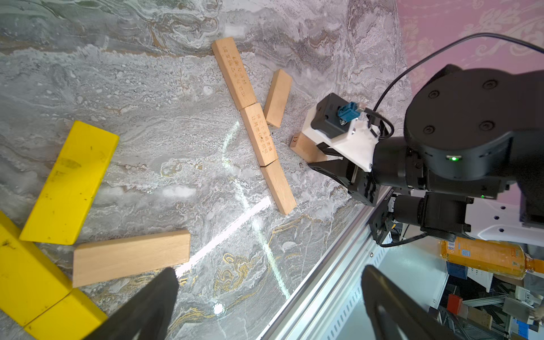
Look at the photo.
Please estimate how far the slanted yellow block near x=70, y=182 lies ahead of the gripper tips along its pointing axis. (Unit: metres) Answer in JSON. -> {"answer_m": 0.067}
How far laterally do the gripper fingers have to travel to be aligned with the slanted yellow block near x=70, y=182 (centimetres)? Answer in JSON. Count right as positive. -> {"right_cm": -15.8}
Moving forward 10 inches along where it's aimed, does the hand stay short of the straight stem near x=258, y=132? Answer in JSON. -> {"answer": false}
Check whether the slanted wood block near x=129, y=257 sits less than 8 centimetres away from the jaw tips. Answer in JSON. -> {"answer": false}
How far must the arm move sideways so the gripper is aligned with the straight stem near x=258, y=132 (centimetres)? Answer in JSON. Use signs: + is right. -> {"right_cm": -1.4}
